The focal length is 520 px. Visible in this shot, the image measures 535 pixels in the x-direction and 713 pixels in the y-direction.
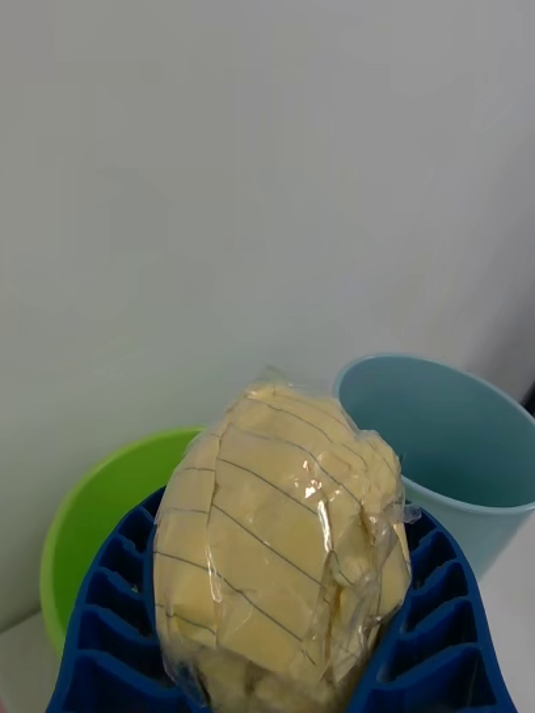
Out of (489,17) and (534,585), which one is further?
(534,585)

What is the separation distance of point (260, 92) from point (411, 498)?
267mm

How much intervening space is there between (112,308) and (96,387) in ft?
0.196

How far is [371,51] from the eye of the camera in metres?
0.360

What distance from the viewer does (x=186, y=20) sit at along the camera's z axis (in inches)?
10.41

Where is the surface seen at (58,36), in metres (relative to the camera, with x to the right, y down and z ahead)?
(-0.095, -0.146, 0.231)

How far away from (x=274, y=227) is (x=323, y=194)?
5.2 centimetres

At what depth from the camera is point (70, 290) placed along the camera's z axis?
304 millimetres

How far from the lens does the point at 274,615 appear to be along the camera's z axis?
8.6 cm

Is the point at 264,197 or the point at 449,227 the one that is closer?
the point at 264,197

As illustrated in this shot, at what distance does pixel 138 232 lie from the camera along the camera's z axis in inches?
12.33

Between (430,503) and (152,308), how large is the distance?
216 millimetres

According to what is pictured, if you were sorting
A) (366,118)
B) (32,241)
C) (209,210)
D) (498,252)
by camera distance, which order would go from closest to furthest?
(32,241) → (209,210) → (366,118) → (498,252)

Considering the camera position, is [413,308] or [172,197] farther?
[413,308]

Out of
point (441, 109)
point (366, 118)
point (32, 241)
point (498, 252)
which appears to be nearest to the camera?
point (32, 241)

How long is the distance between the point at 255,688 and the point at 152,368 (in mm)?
309

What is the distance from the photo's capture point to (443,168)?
50.0 cm

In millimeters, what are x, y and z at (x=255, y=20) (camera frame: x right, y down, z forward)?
(-7, -194, 289)

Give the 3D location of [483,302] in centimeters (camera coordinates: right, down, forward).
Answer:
(32.5, -8.2, 76.2)

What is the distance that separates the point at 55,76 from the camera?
239 mm

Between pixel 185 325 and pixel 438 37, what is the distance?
0.307 m

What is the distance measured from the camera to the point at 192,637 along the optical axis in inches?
3.42

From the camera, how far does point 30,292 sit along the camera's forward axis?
11.34 inches
